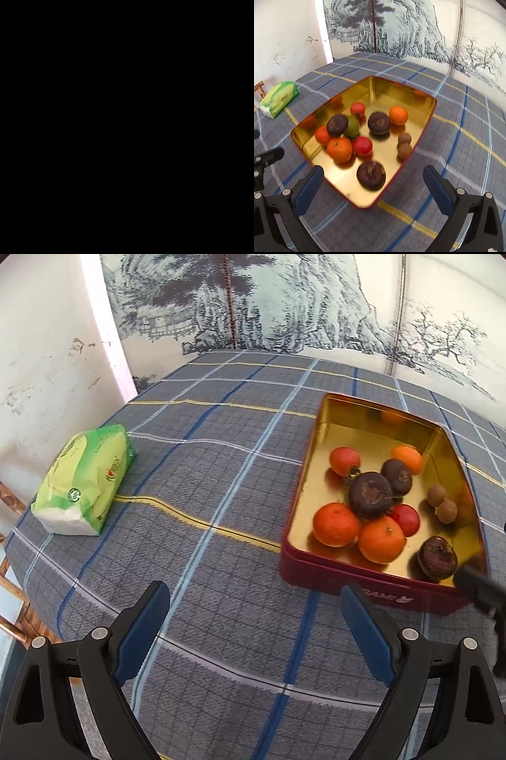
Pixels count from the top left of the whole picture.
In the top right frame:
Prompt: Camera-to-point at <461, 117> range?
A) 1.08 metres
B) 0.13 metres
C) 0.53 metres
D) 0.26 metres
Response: D

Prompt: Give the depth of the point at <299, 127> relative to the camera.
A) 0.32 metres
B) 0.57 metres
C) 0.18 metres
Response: C

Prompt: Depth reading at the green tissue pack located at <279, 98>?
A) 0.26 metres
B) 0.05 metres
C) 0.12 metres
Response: A

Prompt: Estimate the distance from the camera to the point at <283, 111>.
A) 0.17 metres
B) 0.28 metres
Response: B

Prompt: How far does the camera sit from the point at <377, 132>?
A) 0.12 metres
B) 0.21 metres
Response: B

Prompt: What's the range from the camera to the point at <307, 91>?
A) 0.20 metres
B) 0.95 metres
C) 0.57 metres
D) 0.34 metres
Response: D

